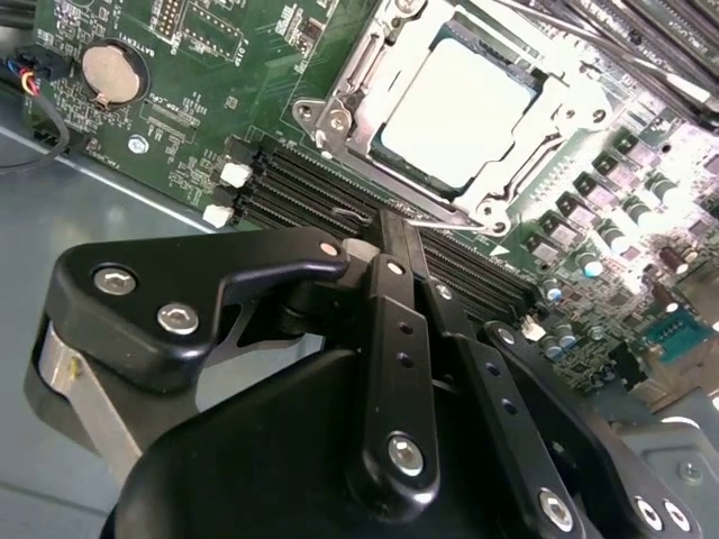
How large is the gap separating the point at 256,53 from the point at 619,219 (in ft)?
0.524

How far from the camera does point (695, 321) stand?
8.20 inches

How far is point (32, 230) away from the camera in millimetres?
148

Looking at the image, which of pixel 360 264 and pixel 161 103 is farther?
pixel 161 103

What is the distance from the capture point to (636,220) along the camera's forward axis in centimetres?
17.9

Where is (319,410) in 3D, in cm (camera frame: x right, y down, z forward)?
(-0.6, 2.3, 7.2)

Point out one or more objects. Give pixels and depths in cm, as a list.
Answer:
- cpu (455, 107): 15.6 cm

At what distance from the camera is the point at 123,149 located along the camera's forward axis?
18.0 centimetres

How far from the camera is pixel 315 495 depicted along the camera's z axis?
0.059m

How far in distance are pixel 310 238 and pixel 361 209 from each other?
7.8 centimetres

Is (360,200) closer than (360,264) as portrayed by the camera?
No

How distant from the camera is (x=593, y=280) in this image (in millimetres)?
206

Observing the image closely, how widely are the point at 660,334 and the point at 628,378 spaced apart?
2.8 centimetres

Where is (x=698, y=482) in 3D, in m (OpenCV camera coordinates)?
(0.133, 0.084, 0.172)

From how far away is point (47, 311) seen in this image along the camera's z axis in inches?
2.81

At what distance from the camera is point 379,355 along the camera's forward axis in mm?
80

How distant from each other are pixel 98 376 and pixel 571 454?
0.091m

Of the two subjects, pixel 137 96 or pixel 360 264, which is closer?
pixel 360 264
